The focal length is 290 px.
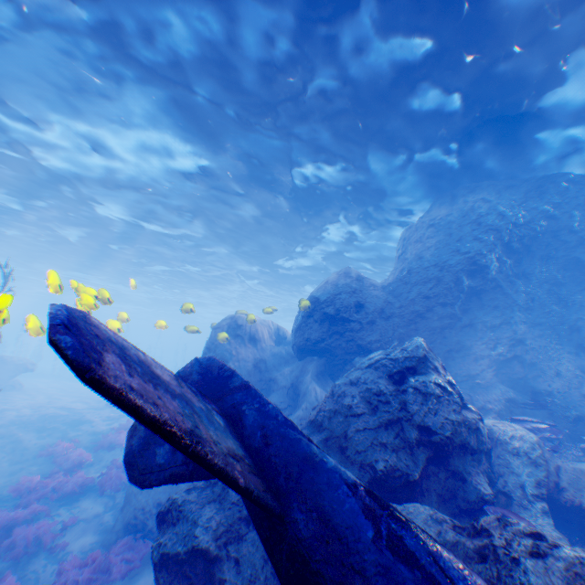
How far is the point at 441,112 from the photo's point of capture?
9.63 m

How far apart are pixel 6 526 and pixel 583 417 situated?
1912cm

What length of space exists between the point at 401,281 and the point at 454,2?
324 inches

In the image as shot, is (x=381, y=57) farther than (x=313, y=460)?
Yes

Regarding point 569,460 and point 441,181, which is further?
point 441,181

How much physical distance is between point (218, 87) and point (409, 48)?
579 cm

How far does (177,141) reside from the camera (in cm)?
1199

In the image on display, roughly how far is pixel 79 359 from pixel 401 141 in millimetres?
12244

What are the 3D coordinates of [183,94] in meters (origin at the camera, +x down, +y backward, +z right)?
(-6.65, -9.84, -3.67)

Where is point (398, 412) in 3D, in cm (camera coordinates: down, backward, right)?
(232, -566, 206)

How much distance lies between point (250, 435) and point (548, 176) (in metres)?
15.2

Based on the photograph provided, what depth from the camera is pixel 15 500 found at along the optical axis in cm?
1083

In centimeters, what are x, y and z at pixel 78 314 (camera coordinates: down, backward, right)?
(17, -217, -159)

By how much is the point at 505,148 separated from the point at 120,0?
1285cm

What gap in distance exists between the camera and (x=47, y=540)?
912cm

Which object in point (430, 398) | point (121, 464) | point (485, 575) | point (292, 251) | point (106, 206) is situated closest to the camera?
point (485, 575)

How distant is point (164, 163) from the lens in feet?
44.1

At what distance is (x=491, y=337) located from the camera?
36.4 feet

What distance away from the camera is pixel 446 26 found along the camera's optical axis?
726cm

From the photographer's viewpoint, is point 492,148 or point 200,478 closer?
point 200,478

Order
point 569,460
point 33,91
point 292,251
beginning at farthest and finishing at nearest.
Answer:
1. point 292,251
2. point 33,91
3. point 569,460

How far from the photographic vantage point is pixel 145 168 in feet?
45.8

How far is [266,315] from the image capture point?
5309 centimetres
